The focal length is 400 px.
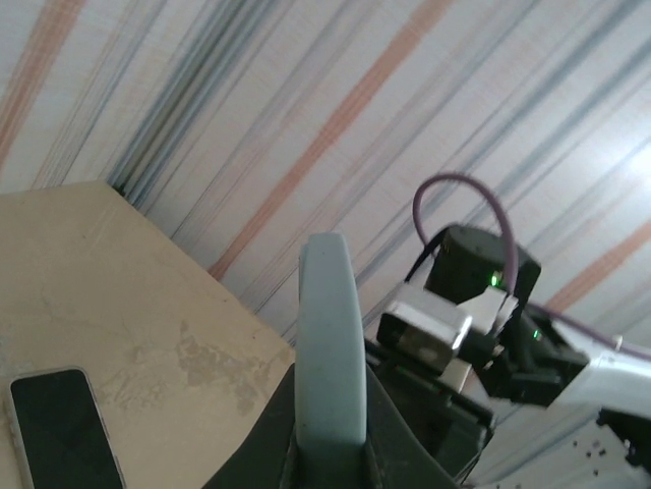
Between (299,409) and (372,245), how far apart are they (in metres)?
0.706

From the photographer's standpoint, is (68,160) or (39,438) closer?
(39,438)

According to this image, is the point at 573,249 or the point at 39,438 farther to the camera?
the point at 573,249

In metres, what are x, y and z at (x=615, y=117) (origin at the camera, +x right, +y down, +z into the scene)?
(0.484, -0.204, 0.644)

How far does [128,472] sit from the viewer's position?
1.333 ft

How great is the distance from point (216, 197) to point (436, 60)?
479 millimetres

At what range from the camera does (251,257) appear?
2.676 ft

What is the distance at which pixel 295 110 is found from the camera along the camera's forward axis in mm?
727

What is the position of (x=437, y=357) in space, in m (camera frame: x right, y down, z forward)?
(0.061, 0.060, 0.206)

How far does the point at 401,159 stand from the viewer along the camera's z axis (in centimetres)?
71.8

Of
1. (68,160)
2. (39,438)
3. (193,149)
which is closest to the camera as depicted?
(39,438)

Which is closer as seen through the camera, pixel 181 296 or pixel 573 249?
pixel 181 296

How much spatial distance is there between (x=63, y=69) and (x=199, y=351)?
0.422 m

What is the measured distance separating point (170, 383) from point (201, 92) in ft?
1.690

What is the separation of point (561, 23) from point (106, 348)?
0.822 metres

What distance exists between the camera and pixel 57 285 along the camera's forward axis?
20.19 inches

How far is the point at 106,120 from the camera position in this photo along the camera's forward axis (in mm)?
639

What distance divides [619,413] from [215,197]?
70.4cm

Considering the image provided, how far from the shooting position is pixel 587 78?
2.091 feet

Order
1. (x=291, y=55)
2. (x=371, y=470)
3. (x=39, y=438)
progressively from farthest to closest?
(x=291, y=55) > (x=39, y=438) > (x=371, y=470)

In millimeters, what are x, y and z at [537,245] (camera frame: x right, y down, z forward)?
(392, 6, 715)

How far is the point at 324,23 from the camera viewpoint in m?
0.682

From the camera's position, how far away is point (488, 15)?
639 mm
